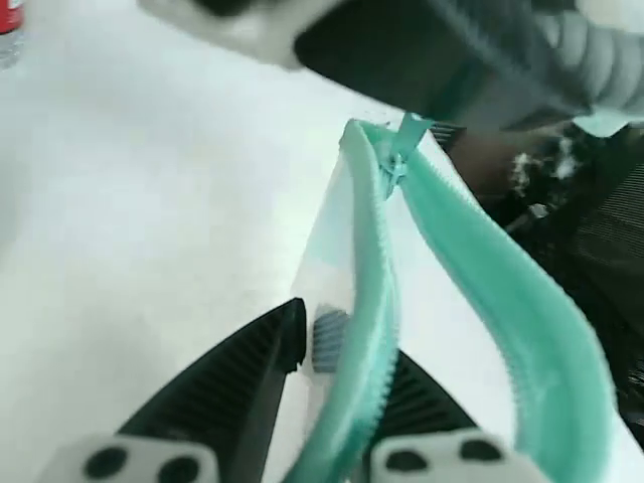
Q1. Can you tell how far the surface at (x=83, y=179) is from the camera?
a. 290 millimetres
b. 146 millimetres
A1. a.

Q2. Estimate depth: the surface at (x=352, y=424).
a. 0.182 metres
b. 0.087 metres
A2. b.

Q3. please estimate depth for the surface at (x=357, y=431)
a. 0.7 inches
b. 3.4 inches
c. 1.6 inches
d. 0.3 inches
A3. b.

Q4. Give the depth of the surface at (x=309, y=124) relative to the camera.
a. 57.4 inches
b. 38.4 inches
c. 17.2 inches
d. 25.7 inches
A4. c.

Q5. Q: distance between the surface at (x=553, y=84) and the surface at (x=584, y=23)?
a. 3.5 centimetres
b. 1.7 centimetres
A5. b.

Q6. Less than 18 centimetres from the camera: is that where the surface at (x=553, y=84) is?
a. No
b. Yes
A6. b.

